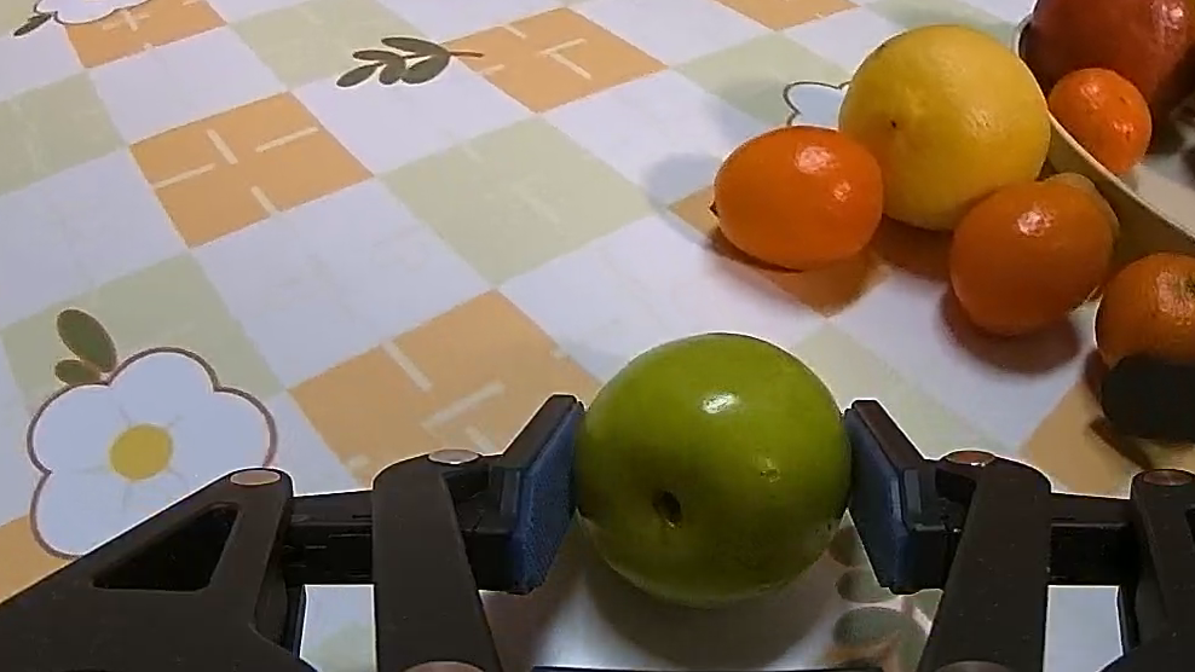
the small orange seen at (797, 198) camera range:
8 inches
